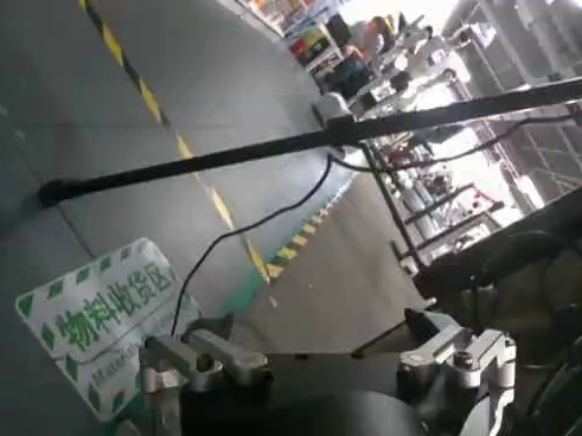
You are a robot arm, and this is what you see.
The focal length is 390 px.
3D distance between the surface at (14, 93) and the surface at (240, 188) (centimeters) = 60.0
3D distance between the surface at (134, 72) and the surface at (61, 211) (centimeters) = 50.9
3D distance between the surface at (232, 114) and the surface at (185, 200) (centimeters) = 61.0
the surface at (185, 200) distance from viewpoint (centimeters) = 85.3
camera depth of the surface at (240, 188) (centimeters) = 112.3
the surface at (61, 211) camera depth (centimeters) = 56.6
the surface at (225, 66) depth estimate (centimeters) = 157.6
